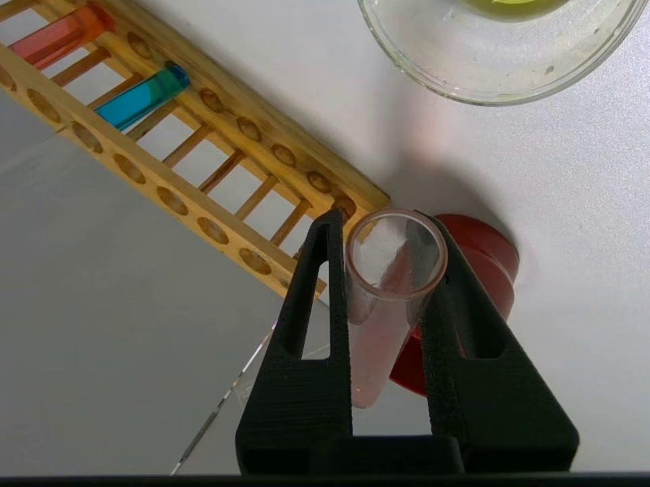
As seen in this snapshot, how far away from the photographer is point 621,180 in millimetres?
190

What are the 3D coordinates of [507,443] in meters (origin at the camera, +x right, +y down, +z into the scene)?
(0.027, 0.030, 0.064)

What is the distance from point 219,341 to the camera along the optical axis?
424mm

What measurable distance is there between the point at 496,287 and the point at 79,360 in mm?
344

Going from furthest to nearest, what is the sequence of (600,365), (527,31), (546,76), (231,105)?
1. (600,365)
2. (231,105)
3. (527,31)
4. (546,76)

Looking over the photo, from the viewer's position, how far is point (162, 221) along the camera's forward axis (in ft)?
1.46

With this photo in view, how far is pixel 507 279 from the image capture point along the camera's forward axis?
24.4cm

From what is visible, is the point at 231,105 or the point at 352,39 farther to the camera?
the point at 231,105

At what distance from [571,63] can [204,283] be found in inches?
14.76

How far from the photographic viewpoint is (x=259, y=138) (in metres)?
0.29

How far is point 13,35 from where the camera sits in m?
0.39

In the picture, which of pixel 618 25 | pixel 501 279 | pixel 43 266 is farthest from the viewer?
pixel 43 266

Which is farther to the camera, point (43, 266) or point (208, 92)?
point (43, 266)

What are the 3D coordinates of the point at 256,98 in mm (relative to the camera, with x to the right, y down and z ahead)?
(-43, -91, 275)

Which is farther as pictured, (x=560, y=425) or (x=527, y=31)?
(x=527, y=31)

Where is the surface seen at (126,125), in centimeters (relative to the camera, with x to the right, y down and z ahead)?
(-11.4, -6.8, 25.5)

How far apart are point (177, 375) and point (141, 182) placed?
0.21 meters

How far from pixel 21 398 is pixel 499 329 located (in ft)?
1.32

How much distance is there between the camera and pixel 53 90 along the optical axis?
234mm

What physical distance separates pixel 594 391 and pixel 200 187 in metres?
0.33

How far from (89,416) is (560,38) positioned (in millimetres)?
416

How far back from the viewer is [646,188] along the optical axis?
0.19 metres

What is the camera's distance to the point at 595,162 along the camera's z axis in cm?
19.1
